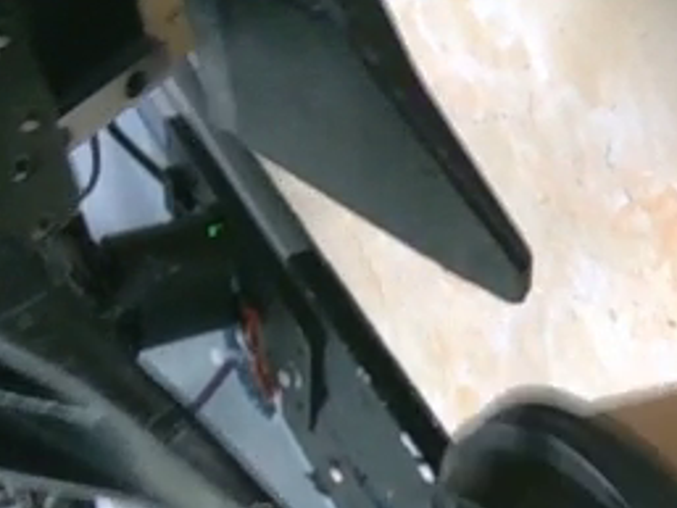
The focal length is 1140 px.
camera range to the point at (201, 251) ... 62.1 centimetres
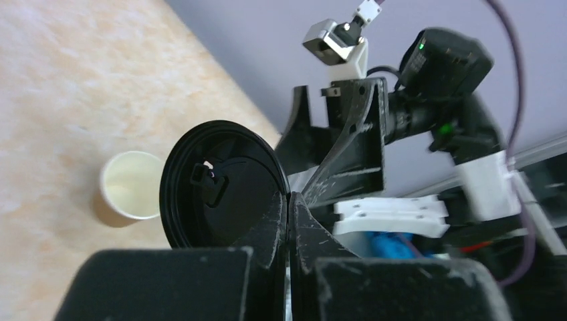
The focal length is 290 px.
camera range to the point at (270, 57) ... 74.7 centimetres
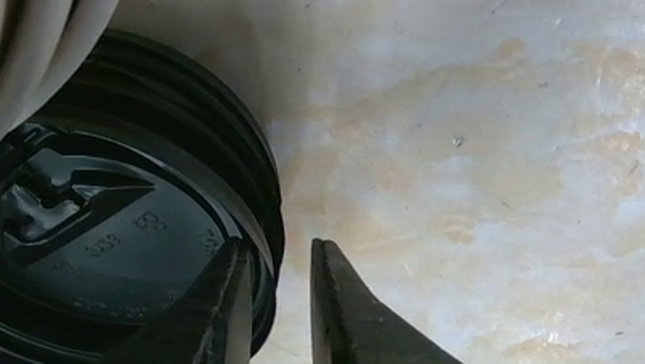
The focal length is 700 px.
camera range to the point at (233, 178) ... 15.6 centimetres
